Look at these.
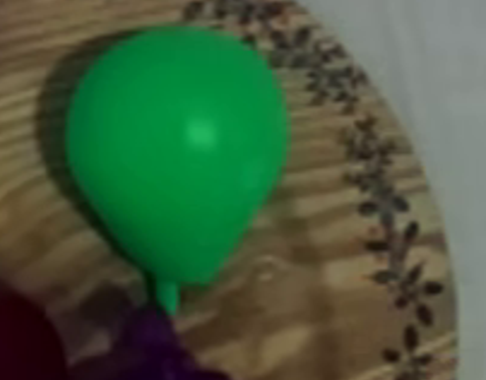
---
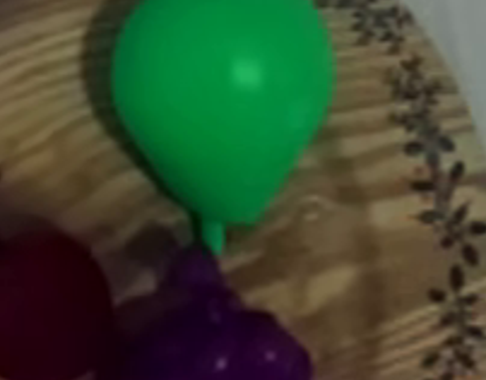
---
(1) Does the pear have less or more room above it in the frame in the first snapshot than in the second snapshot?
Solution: more
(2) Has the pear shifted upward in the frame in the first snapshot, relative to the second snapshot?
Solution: no
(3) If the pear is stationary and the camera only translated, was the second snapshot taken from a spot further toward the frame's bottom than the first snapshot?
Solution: yes
